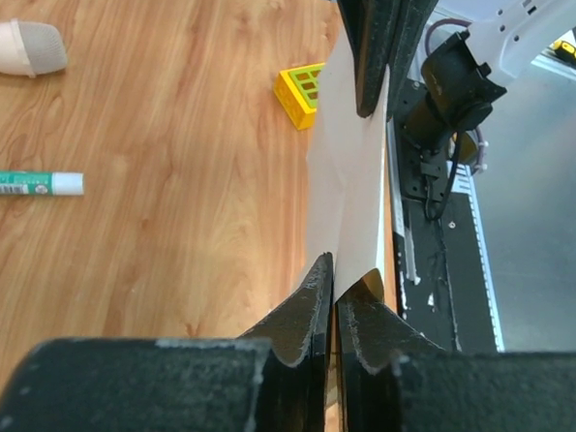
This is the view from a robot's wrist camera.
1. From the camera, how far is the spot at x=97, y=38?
Approximately 0.476 m
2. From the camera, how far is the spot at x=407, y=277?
Approximately 0.457 m
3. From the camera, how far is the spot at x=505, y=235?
Approximately 0.526 m
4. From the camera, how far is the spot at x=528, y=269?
Approximately 0.513 m
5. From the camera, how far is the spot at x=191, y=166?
Approximately 0.441 m
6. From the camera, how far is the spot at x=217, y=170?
Approximately 0.447 m
